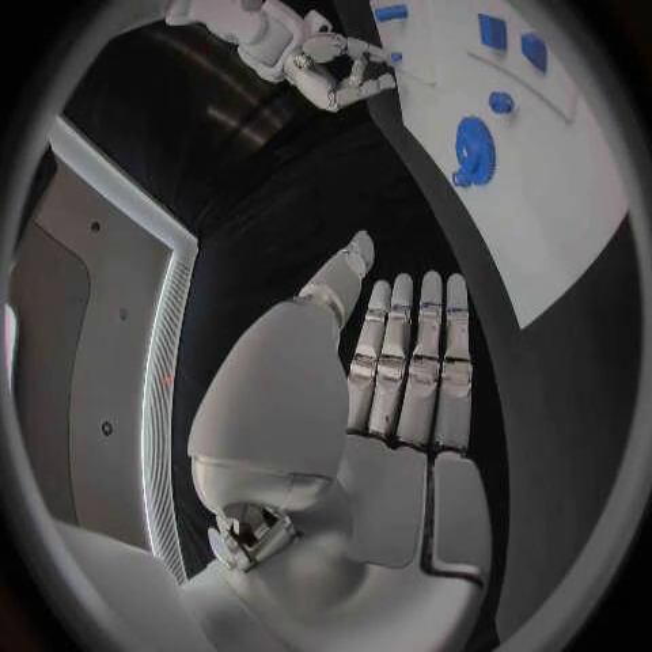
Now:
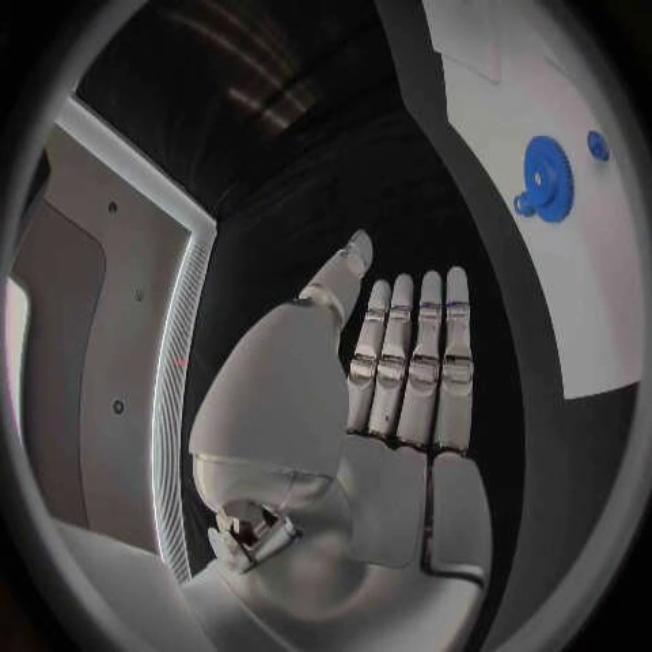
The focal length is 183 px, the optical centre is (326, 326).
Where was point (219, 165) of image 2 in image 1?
[199, 182]
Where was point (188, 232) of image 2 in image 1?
[169, 250]
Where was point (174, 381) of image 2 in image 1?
[162, 396]
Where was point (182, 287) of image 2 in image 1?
[166, 304]
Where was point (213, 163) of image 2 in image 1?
[194, 181]
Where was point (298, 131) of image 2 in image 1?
[274, 146]
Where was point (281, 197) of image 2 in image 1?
[261, 211]
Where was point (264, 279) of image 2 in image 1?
[246, 290]
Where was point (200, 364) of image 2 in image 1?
[187, 380]
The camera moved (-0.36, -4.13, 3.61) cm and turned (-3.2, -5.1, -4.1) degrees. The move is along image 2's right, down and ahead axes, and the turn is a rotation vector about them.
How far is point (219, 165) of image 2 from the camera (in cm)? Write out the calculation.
Same point in image 1: (199, 182)
Lens distortion: too large to triangulate
Depth ~ 114.1 cm
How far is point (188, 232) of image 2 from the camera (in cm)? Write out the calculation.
Same point in image 1: (169, 250)
Lens distortion: too large to triangulate
Depth ~ 131.0 cm
